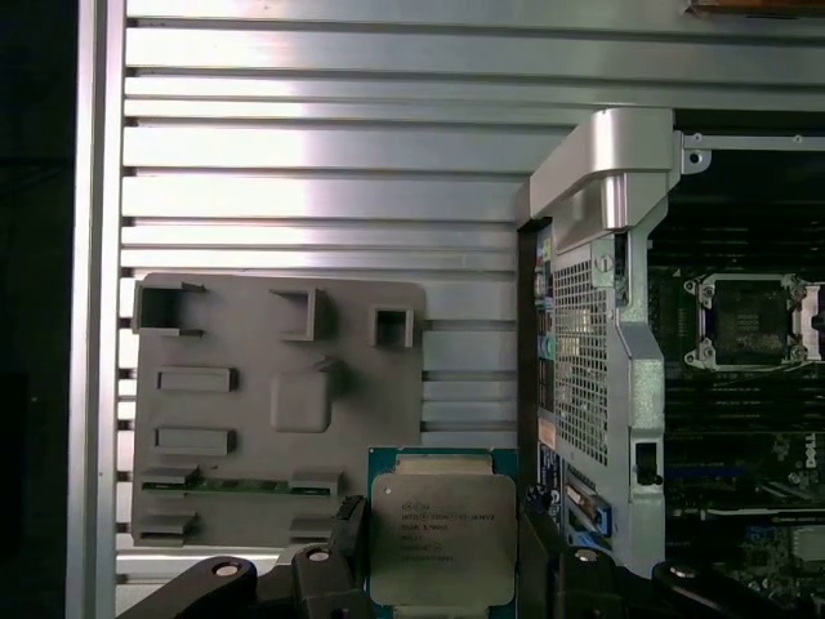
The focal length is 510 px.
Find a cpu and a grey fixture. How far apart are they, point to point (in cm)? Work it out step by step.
Cpu: at (442, 537), depth ≈ 14.9 cm
Grey fixture: at (279, 386), depth ≈ 25.6 cm
Difference in the image plane ≈ 8.1 cm
Depth difference = 25.6 - 14.9 = 10.7 cm
Total distance = √(difference in the image plane² + depth difference²) = √(8.1² + 10.7²) = 13.4 cm
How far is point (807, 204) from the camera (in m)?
0.392
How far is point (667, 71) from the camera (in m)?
0.416
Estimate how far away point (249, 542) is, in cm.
38.9
